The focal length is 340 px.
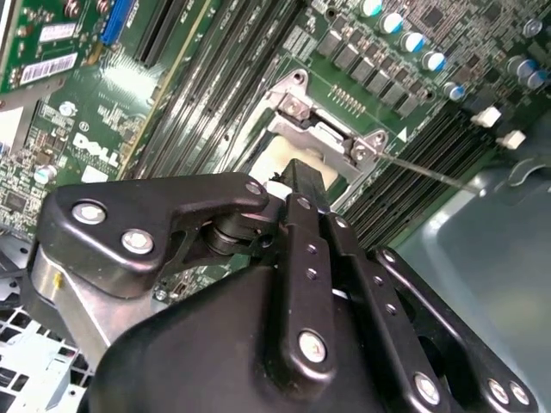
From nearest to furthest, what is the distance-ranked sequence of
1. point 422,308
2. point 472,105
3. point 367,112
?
point 422,308
point 472,105
point 367,112

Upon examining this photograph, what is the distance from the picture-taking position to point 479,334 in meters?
0.154

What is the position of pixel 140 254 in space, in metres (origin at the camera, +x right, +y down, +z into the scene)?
(-0.026, 0.010, 0.067)

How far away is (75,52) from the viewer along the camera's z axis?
140 mm

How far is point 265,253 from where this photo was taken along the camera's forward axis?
4.46 inches

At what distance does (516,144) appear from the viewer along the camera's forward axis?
170 millimetres

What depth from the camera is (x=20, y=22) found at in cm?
10.0

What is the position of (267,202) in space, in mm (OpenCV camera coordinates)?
(-2, -1, 117)

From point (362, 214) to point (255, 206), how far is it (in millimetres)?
121

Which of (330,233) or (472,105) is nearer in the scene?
(330,233)

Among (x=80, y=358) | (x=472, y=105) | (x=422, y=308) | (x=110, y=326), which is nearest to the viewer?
(x=110, y=326)

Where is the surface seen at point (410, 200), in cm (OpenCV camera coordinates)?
(8.3, -0.2, 20.7)

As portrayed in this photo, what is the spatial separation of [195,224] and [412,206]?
15.6 cm

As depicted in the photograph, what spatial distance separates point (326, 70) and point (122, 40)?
10.1 centimetres

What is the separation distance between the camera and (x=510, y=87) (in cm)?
17.4

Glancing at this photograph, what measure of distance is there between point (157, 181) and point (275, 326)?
50mm

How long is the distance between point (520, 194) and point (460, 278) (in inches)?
2.10

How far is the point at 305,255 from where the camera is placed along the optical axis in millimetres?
88

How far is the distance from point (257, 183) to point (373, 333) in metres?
0.063

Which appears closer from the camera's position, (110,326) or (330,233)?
(110,326)

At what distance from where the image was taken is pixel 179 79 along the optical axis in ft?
0.561

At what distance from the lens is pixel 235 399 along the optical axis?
0.054m
